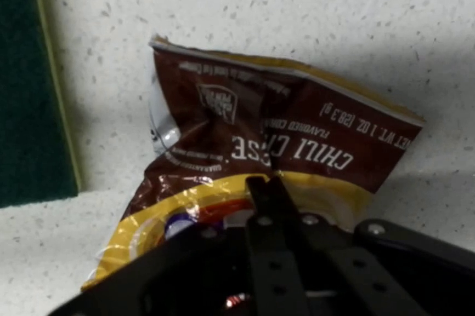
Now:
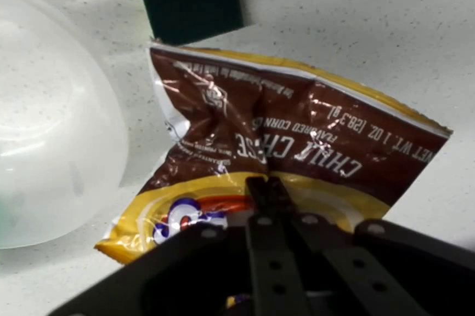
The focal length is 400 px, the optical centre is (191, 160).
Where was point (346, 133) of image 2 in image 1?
moved
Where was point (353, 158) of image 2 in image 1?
moved
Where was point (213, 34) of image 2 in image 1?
[15, 201]
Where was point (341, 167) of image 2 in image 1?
moved
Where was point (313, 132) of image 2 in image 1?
moved
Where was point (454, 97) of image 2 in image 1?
out of view
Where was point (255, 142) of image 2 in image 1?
moved
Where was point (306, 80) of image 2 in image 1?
moved
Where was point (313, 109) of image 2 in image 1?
moved
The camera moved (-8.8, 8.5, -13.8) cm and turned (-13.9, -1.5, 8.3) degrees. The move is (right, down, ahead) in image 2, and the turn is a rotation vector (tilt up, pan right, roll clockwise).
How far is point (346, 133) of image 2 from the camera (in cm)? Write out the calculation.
Match in image 1: it moved, so can't triangulate
Depth by eye ≈ 15.5 cm
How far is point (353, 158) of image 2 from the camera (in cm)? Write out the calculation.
Match in image 1: it moved, so can't triangulate
Depth by eye ≈ 15.8 cm
